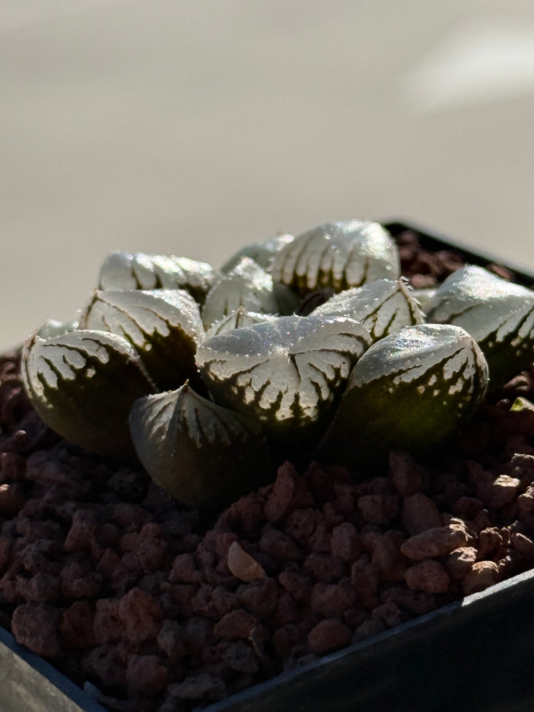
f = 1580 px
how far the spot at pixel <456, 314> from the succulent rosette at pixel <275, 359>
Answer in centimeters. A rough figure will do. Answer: Roughly 3 centimeters in a straight line.
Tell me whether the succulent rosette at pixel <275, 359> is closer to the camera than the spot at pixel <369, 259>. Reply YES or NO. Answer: YES
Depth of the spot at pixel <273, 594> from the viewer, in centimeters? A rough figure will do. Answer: 15 centimeters from the camera.
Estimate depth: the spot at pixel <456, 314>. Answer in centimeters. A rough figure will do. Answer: It's about 17 centimeters away.
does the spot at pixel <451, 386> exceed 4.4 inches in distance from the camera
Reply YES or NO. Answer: YES
